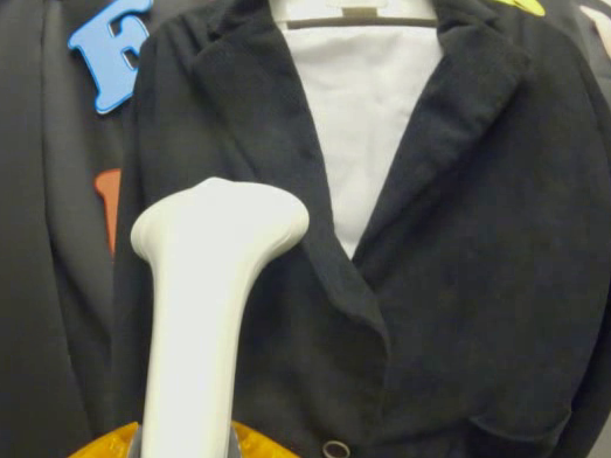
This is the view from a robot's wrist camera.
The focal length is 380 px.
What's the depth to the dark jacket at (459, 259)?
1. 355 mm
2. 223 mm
2
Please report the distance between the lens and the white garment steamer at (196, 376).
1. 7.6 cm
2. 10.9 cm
2
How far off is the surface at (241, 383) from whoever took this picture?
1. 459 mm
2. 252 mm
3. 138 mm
2
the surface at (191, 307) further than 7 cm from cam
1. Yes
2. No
1
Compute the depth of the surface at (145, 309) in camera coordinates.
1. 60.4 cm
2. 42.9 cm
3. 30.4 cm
3
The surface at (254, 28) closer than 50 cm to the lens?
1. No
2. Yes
2
